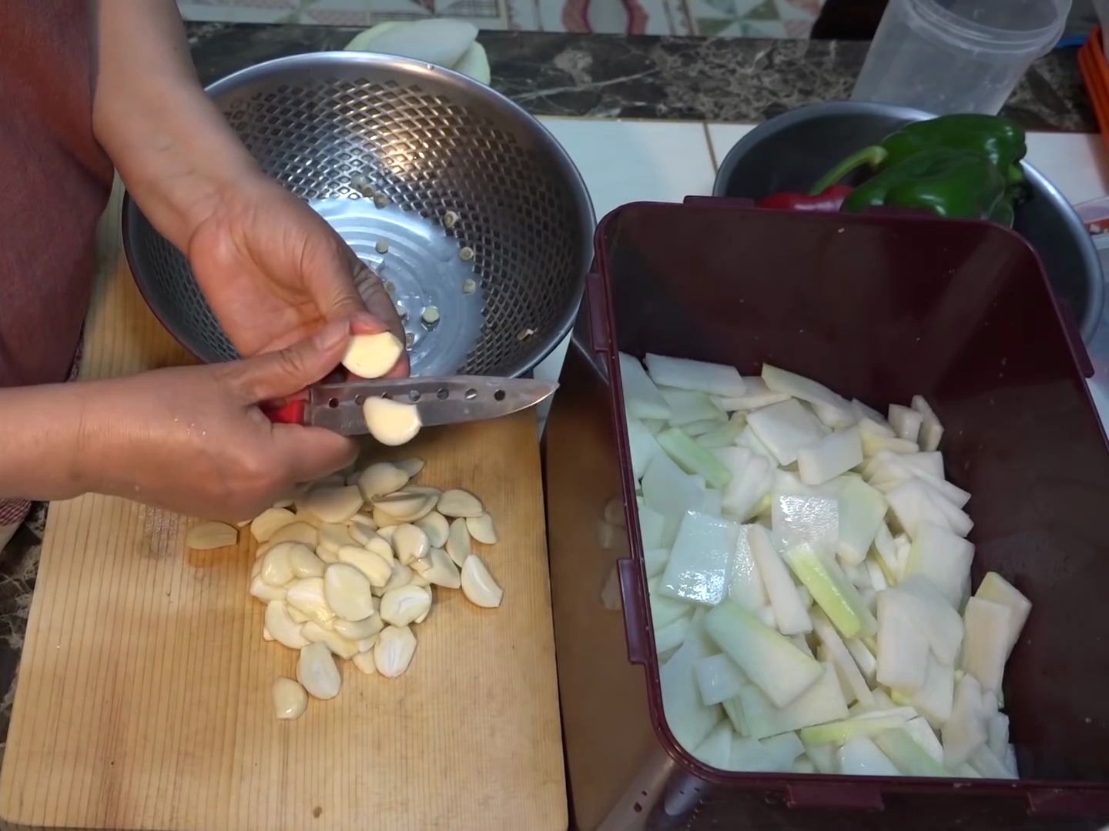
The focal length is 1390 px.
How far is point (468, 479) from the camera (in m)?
0.835
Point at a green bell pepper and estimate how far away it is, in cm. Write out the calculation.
Location: (936, 138)
Edge pixels: (812, 188), (1025, 135)
Apparent span = sqrt((1025 - 812)^2 + (188 - 135)^2) = 219 px
Actual span ≈ 14.4 cm
Distance from the camera = focal length * actual span / apparent span = 1390 * 14.4 / 219 = 91.4 cm
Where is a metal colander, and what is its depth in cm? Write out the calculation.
Location: (408, 208)
Edge pixels: (129, 208), (591, 256)
Apparent span = sqrt((591 - 129)^2 + (256 - 208)^2) = 464 px
Actual span ≈ 30.4 cm
Distance from the camera = focal length * actual span / apparent span = 1390 * 30.4 / 464 = 91.1 cm
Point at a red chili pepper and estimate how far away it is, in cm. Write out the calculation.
Location: (809, 200)
Edge pixels: (756, 205), (850, 192)
Apparent span = sqrt((850 - 756)^2 + (205 - 192)^2) = 95 px
Actual span ≈ 6.2 cm
Distance from the camera = focal length * actual span / apparent span = 1390 * 6.2 / 95 = 90.7 cm
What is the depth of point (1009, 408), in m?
0.773
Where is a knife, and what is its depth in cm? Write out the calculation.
Location: (419, 394)
Edge pixels: (265, 412), (557, 385)
Apparent span = sqrt((557 - 265)^2 + (412 - 385)^2) = 293 px
Actual span ≈ 15.3 cm
Distance from the camera = focal length * actual span / apparent span = 1390 * 15.3 / 293 = 72.6 cm
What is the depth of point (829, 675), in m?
0.730
